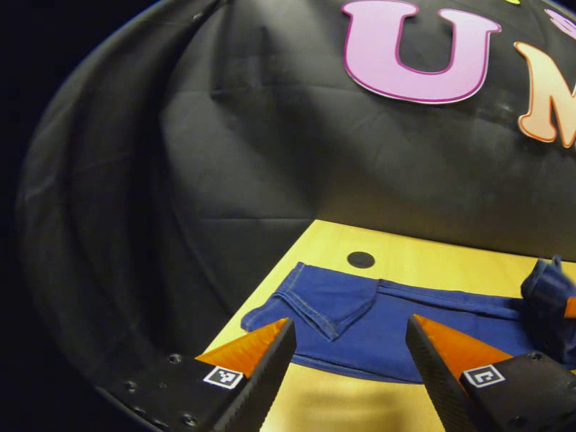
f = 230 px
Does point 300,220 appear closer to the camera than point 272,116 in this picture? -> nope
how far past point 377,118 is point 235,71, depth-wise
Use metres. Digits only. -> 0.058
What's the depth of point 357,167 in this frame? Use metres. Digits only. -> 0.455
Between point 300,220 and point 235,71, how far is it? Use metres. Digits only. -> 0.454
